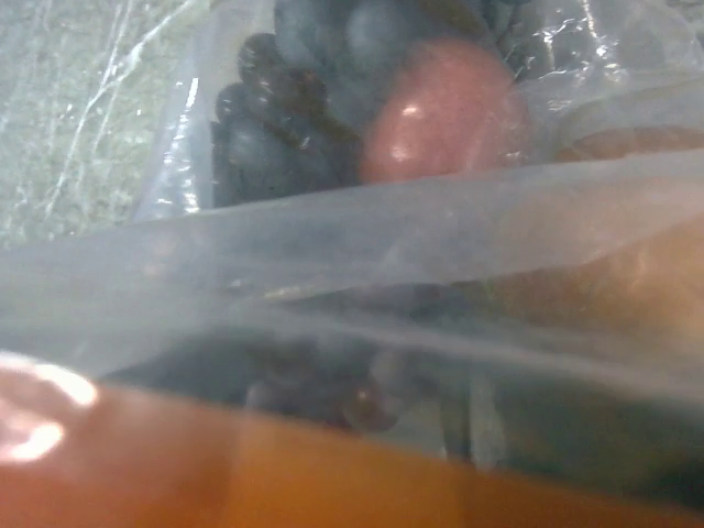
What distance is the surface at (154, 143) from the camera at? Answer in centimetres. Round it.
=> 28 cm
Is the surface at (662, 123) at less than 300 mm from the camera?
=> yes
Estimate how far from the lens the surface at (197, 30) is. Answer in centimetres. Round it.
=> 26 cm
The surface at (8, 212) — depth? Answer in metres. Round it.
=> 0.41 m
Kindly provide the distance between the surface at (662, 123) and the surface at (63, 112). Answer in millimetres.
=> 411 mm
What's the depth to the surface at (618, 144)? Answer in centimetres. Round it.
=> 14 cm
